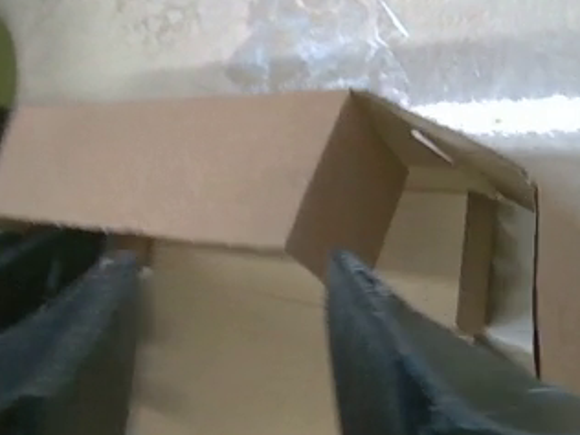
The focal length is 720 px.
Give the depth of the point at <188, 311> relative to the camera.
Close to 35.7 cm.
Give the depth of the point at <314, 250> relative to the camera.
Close to 19.0 cm.
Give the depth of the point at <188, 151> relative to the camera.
Close to 22.0 cm.
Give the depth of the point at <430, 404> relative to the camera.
Close to 7.3 cm.
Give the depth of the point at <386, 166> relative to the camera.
Close to 21.0 cm.
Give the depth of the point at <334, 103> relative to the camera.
Close to 19.2 cm.
